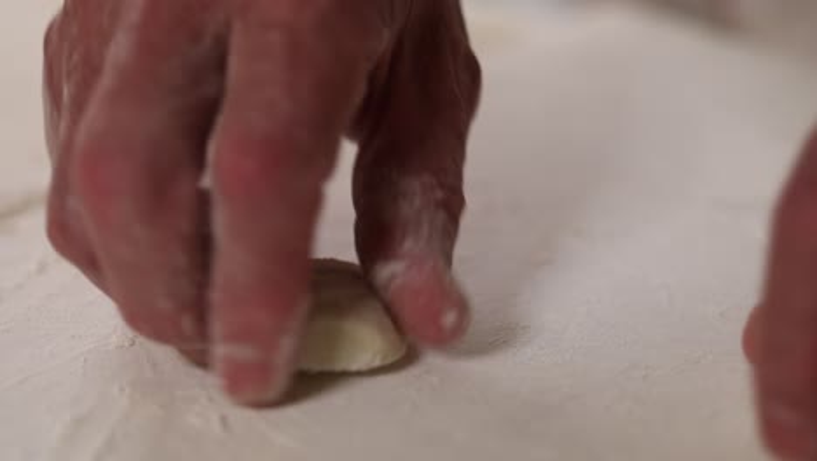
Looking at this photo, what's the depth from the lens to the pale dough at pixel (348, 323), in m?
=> 0.342
